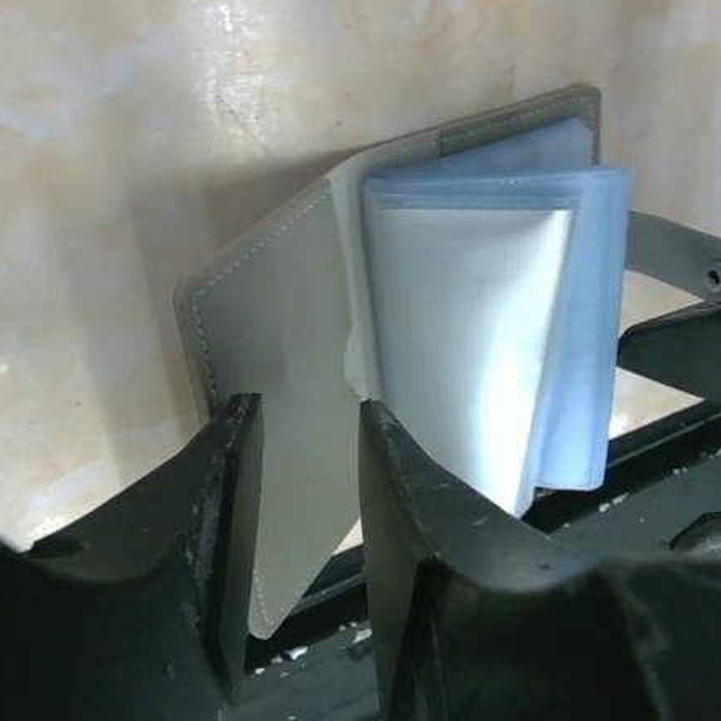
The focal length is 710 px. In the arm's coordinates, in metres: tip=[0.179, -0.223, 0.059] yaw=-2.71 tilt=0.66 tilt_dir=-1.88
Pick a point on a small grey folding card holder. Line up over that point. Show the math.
Small grey folding card holder: pixel (269, 326)
Where the gripper would land: (265, 380)
Error right in the image ≈ 0.002 m
Error up in the image ≈ 0.012 m
Image right, in the arm's axes = (cos(yaw), sin(yaw)) = (cos(-2.71), sin(-2.71)) = (-0.908, -0.418)
Image up, in the arm's axes = (-sin(yaw), cos(yaw)) = (0.418, -0.908)
Move = error right · image right + error up · image up = 0.002 · (-0.908, -0.418) + 0.012 · (0.418, -0.908) = (0.003, -0.012) m
New position = tip + move = (0.179, -0.223) + (0.003, -0.012) = (0.182, -0.235) m
Distance to move = √(0.003² + (-0.012)²) = 0.012 m
Lined up before the move (within 0.02 m)? 0.012 < 0.02, so yes
